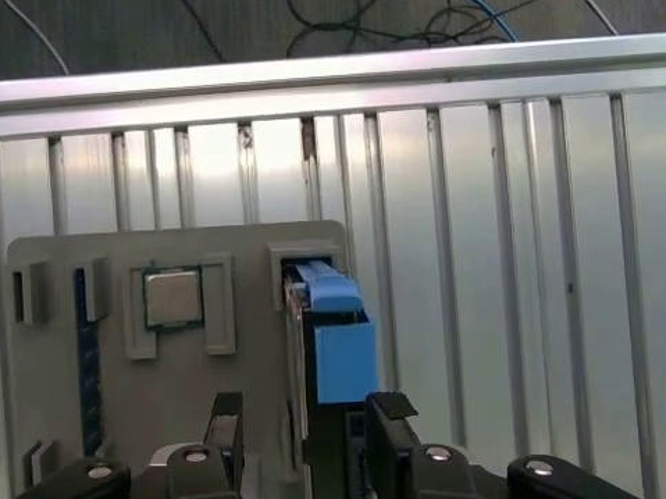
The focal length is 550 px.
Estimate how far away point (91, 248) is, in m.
0.337
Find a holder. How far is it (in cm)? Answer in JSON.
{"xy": [249, 248], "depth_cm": 33.8}
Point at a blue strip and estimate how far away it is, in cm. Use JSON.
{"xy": [84, 352], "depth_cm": 31.5}
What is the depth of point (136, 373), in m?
0.335
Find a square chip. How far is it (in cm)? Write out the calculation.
Location: (171, 300)
Edge pixels: (171, 270), (174, 327)
Size in the image = √((174 - 171)² + (327 - 270)²) = 57 px
Actual size ≈ 3.4 cm
Depth = focal length · actual size / size in the image = 550 · 3.4 / 57 = 32.8 cm
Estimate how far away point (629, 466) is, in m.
0.347
